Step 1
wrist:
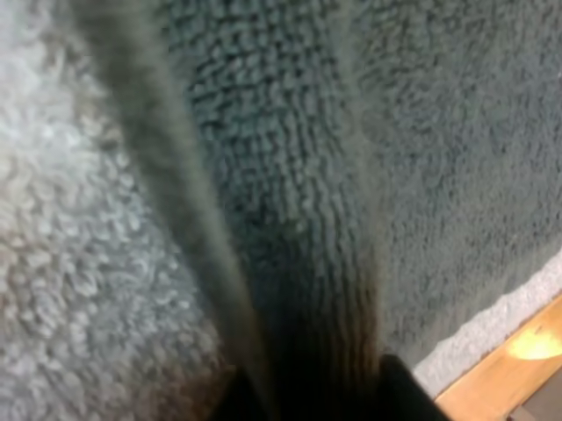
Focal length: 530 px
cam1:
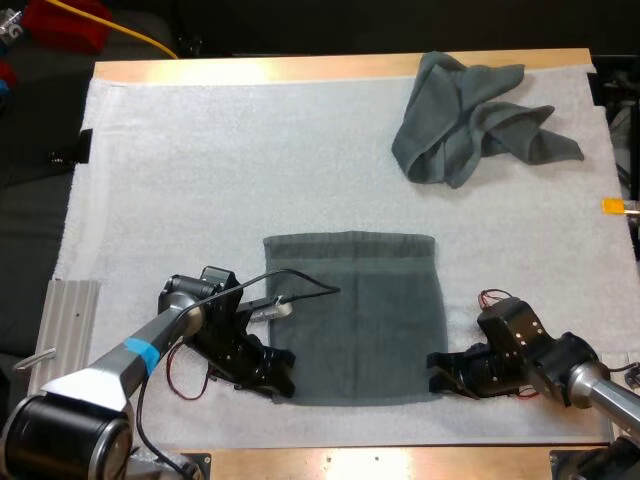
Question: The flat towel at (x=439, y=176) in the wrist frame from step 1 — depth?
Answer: The flat towel at (x=439, y=176) in the wrist frame from step 1 sits about 4.5 inches away.

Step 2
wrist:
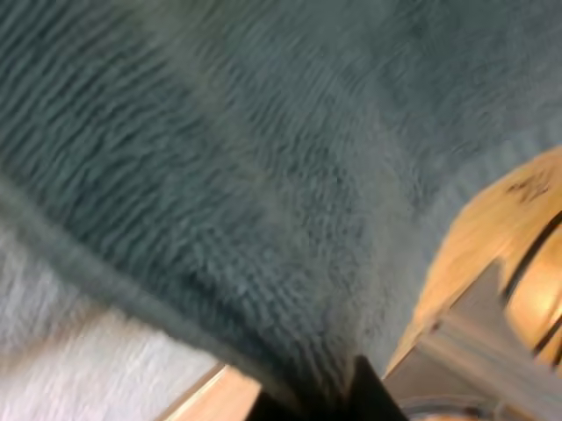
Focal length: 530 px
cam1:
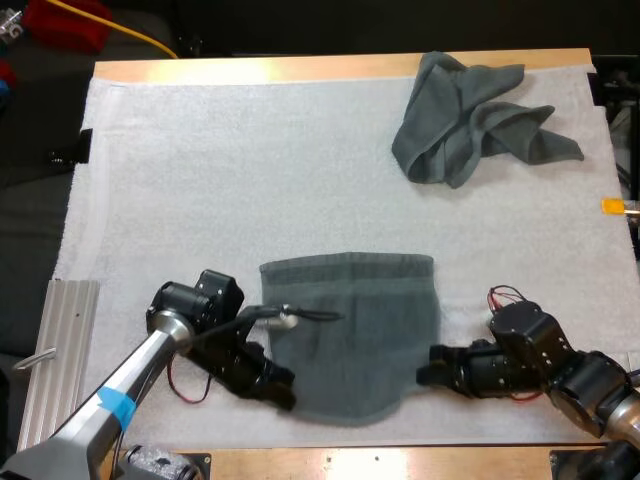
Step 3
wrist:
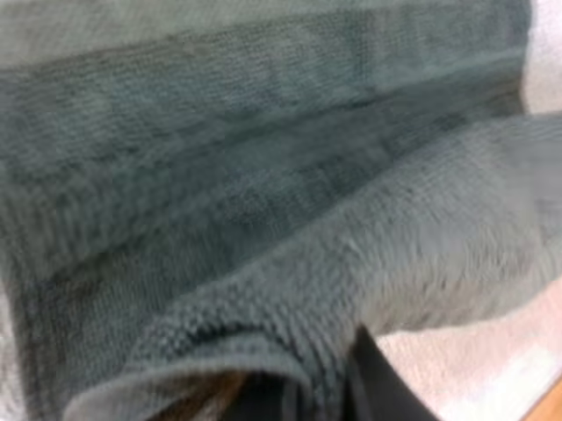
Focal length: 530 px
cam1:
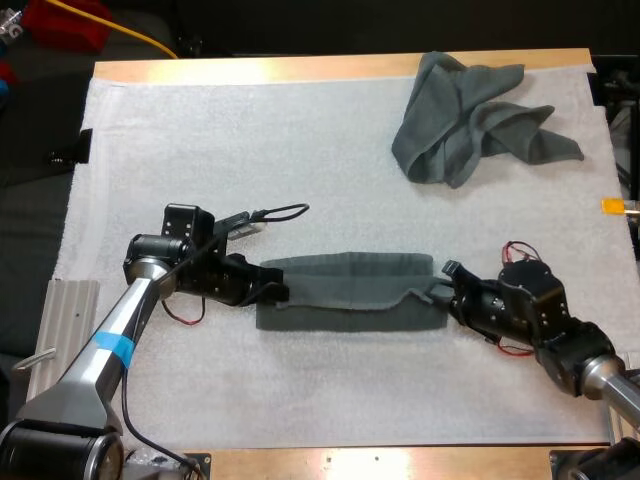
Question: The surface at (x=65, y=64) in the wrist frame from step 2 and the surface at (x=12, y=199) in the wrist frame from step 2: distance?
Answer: Best guess: 0.9 inches.

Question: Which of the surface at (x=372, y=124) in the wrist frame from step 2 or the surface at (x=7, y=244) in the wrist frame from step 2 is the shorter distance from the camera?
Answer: The closer one is the surface at (x=7, y=244) in the wrist frame from step 2.

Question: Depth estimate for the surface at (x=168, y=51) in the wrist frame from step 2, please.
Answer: It's about 3.6 inches away.

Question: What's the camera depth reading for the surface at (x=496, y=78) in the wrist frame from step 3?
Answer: Depth: 7.3 inches.

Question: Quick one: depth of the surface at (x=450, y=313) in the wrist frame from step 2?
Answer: Depth: 12.4 inches.

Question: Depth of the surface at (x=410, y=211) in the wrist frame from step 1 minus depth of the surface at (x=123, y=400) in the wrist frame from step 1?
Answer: 1.1 inches behind.

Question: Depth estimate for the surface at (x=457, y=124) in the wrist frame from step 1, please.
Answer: It's 4.4 inches away.

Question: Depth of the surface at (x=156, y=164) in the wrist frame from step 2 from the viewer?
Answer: It's roughly 3.7 inches from the lens.

